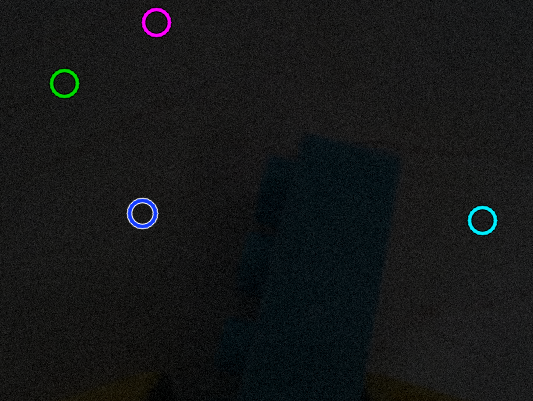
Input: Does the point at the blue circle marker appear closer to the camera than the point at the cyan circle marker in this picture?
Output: Yes.
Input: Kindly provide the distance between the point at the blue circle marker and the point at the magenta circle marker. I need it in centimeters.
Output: 4.8cm.
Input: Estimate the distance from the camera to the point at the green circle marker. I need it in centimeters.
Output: 10.3cm.
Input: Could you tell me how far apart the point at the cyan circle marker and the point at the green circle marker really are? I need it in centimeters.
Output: 11.7cm.
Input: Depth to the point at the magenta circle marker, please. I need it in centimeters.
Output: 11.4cm.
